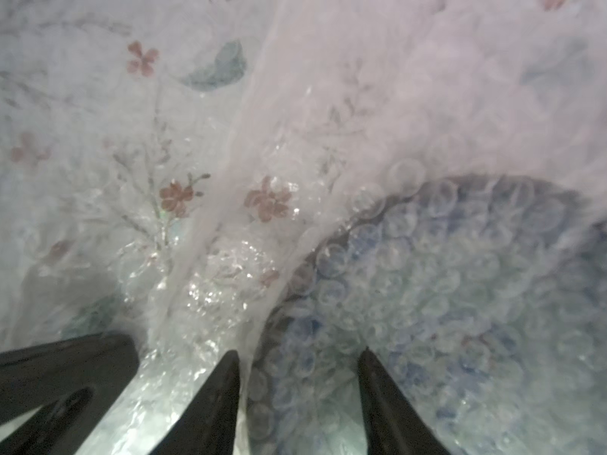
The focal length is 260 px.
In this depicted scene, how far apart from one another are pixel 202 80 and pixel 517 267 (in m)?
0.139

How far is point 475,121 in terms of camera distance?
0.101m

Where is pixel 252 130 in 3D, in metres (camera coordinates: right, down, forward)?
(-0.020, -0.036, 0.100)

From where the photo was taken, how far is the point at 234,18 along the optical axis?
0.318ft

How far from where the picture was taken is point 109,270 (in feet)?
0.337

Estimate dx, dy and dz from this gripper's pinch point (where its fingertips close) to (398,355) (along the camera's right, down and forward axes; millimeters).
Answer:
(38, -3, 3)

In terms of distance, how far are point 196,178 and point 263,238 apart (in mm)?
35

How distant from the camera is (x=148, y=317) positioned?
0.342 ft

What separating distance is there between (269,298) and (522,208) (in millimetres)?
103

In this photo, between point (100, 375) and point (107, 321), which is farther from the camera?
point (107, 321)

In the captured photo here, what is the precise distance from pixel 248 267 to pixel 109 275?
0.187 ft

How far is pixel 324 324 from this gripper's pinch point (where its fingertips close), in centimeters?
1.8

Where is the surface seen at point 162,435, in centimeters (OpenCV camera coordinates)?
(-6.1, 8.4, 10.9)

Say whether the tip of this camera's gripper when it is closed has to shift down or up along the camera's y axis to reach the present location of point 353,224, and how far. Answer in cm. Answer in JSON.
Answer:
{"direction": "up", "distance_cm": 5.1}

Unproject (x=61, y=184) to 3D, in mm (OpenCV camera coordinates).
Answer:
(-97, -16, 100)

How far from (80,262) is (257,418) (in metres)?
0.092

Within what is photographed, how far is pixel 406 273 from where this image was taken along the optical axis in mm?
97

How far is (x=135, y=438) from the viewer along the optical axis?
0.109 m

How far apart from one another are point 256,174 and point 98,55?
0.245 ft

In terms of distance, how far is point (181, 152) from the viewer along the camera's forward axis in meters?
0.100

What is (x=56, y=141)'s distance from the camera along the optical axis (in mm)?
98

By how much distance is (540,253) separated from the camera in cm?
9.8

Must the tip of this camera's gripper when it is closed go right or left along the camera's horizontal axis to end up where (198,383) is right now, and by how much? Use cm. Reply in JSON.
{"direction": "left", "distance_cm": 4.3}
